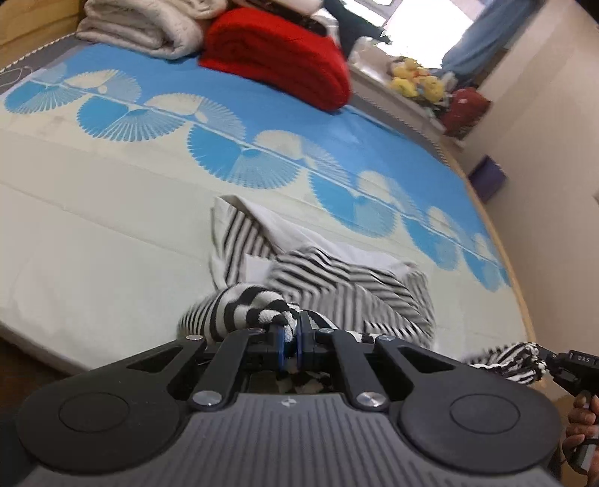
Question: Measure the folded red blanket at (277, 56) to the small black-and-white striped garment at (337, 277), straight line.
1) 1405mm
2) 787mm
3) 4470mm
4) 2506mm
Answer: 2

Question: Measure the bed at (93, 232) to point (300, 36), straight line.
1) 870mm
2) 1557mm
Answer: 1

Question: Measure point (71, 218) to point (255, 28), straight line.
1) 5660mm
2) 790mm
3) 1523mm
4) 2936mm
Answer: 2

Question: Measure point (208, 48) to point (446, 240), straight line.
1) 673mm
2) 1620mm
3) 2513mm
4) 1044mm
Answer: 4

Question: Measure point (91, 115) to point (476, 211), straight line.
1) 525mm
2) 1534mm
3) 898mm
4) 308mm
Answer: 2

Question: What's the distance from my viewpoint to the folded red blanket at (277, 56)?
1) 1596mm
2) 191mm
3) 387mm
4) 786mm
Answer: 4

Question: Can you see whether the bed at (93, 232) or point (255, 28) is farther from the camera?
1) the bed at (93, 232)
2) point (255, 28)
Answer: 2

